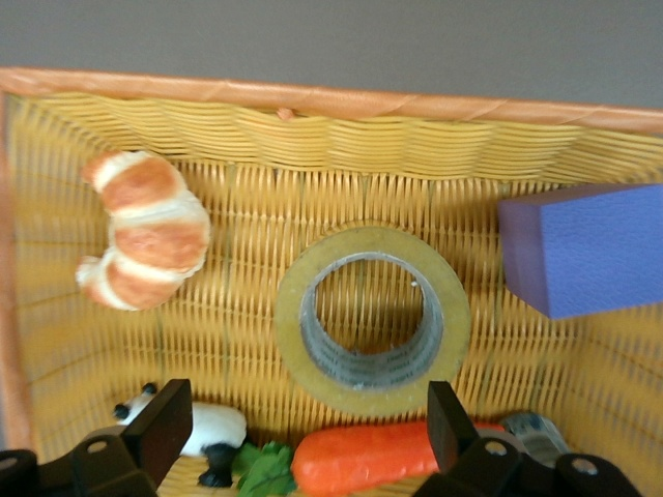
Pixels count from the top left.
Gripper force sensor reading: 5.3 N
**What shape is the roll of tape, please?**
A round ring.

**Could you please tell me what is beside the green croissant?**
The croissant is brown and cream, not green.

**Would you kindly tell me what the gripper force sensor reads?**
5.3 N

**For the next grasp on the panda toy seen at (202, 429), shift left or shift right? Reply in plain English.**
Horizontally, the panda toy seen at (202, 429) is offset from the gripper to the left.

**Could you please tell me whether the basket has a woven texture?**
Yes, it does.

